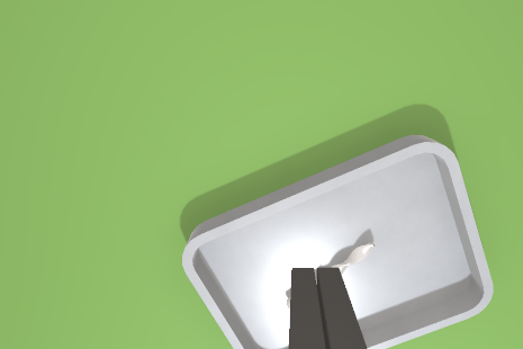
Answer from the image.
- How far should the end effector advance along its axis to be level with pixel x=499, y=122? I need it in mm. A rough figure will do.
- Roughly 110mm ahead of the tips.
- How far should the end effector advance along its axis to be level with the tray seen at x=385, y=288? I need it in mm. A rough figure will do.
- Roughly 108mm ahead of the tips.
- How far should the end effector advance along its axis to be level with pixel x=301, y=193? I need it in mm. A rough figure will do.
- Roughly 89mm ahead of the tips.
